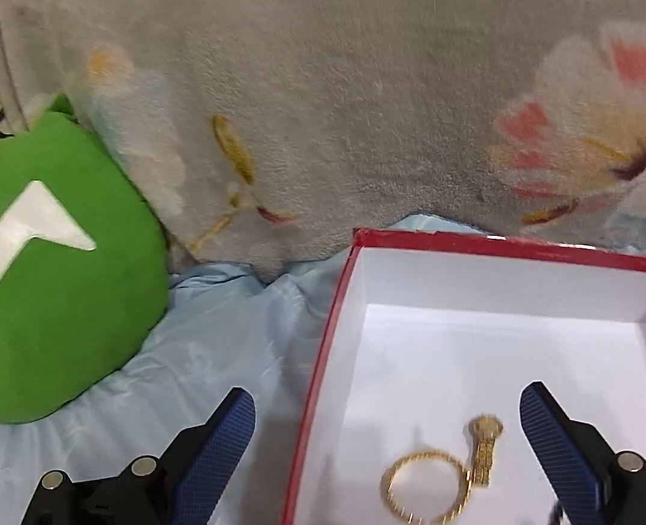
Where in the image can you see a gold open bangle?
(425, 489)

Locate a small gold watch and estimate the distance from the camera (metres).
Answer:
(484,447), 0.224 metres

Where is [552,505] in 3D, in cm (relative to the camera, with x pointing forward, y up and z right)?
(18.3, -17.4, 15.6)

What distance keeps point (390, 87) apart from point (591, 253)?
20.9 centimetres

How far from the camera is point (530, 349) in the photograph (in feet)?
0.927

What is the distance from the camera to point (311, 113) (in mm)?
274

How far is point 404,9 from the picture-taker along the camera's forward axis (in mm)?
201

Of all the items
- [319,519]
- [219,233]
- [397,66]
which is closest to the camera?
[319,519]

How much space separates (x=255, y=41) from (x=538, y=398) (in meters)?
0.273

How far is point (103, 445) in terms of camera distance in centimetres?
26.3

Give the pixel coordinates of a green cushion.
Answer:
(25,279)

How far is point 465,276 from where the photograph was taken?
0.296m

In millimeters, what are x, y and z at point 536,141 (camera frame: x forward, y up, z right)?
(246, 99, 165)

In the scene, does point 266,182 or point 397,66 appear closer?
point 397,66

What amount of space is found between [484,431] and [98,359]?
35.9 cm

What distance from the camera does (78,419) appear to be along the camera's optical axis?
11.26 inches

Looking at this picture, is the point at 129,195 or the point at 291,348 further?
the point at 129,195

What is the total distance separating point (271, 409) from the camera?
274 mm

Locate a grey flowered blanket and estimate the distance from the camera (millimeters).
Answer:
[415,75], 237 millimeters

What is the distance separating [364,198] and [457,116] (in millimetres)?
115

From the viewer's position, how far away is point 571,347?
27.5 centimetres
